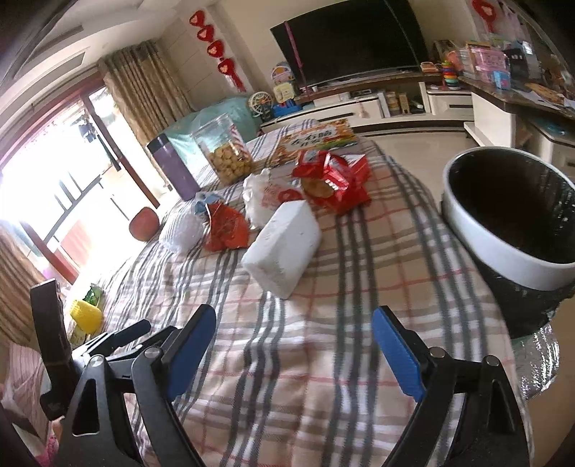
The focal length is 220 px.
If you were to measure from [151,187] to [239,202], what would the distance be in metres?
2.40

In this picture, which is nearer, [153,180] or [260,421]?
[260,421]

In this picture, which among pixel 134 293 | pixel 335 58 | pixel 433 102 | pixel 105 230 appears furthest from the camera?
pixel 105 230

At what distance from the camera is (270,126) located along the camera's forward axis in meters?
1.81

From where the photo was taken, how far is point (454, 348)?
97 mm

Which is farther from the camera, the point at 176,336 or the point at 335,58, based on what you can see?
the point at 335,58

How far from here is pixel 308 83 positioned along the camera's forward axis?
4.908 ft

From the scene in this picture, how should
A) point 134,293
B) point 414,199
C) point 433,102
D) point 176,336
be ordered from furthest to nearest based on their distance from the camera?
point 433,102 → point 134,293 → point 414,199 → point 176,336

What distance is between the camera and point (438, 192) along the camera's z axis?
0.83m

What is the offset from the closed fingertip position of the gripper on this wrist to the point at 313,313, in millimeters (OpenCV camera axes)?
(15, 14, 33)

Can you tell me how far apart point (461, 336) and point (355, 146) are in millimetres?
278

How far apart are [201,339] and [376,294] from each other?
12.1 centimetres

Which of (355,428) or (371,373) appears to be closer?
(355,428)

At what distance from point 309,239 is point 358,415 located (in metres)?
0.14

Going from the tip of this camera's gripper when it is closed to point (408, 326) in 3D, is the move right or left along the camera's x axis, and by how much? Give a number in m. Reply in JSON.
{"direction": "right", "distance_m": 0.074}

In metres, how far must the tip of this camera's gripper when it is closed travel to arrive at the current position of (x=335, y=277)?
0.06

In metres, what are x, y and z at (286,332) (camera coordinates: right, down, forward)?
(-0.004, 0.065, 0.158)

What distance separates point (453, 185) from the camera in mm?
167

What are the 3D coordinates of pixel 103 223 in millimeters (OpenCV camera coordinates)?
(-2813, -336, 2386)

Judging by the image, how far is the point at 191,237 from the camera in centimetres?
30.6

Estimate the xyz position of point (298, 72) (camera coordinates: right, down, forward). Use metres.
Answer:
(0.050, -1.444, 1.423)

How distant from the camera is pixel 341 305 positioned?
0.16 meters

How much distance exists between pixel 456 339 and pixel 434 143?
4.966 ft

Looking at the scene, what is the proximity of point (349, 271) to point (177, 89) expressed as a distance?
2957mm

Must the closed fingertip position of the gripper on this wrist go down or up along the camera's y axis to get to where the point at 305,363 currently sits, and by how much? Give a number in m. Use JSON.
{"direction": "down", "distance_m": 0.043}

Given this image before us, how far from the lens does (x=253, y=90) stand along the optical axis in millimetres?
1801

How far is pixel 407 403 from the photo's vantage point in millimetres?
90
